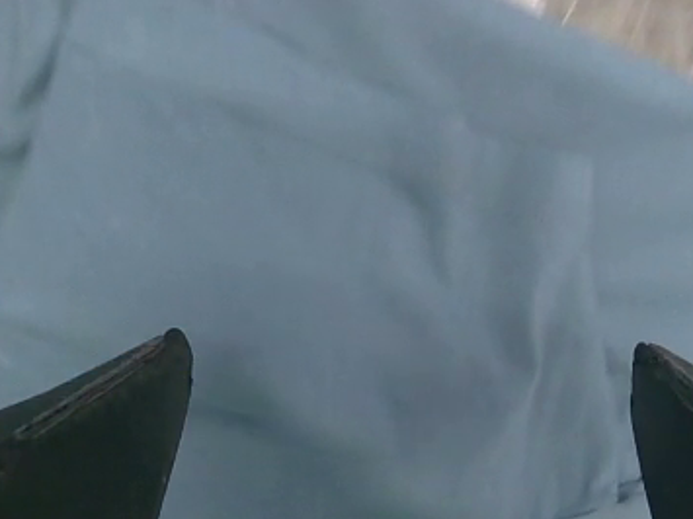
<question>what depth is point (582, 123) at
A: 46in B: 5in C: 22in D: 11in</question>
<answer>D</answer>
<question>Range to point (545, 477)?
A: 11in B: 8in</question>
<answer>A</answer>
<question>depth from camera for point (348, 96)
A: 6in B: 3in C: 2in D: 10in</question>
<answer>D</answer>
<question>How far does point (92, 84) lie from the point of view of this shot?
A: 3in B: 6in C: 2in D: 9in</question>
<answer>D</answer>
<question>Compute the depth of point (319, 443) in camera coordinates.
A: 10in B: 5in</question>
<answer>A</answer>
